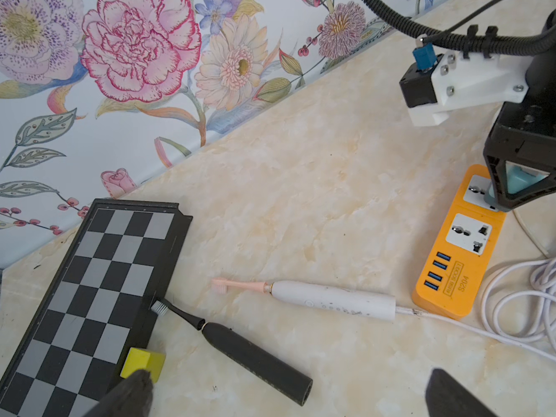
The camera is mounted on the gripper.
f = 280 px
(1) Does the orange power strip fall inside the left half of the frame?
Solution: no
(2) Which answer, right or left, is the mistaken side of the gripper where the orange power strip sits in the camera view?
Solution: left
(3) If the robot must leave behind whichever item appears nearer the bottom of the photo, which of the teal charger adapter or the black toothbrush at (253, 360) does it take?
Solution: the teal charger adapter
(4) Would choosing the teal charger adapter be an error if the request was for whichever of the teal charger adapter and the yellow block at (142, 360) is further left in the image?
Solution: yes
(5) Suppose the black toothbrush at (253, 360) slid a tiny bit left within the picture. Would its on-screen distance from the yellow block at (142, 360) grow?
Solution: no
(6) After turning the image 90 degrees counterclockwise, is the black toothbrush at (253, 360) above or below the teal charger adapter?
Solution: below
